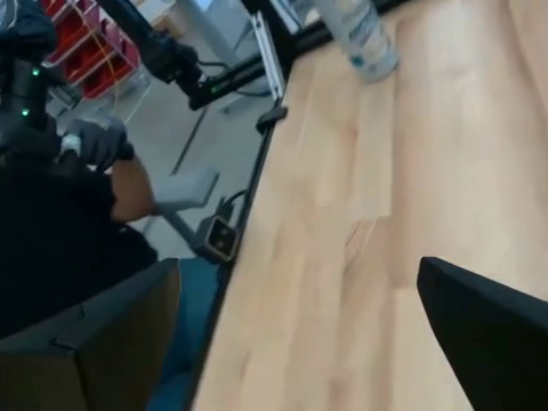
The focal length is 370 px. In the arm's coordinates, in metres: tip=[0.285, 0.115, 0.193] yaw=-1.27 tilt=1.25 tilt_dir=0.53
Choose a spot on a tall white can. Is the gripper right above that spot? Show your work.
Tall white can: pixel (375, 47)
Spot straight below the gripper: below the picture
Gap right in the picture ≈ 0.055 m
Gap up in the picture ≈ 0.413 m
Picture right, in the arm's axes = (cos(yaw), sin(yaw)) = (cos(-1.27), sin(-1.27)) = (0.296, -0.955)
Picture up, in the arm's axes = (-sin(yaw), cos(yaw)) = (0.955, 0.296)
Move = gap right × picture right + gap up × picture up = 0.055 × (0.296, -0.955) + 0.413 × (0.955, 0.296) = (0.411, 0.070) m
Target = tip + move = (0.285, 0.115) + (0.411, 0.070) = (0.696, 0.185) m
Distance to move = √(0.411² + 0.070²) = 0.417 m
Lined up (within 0.02 m)? 0.417 ≥ 0.02, so no
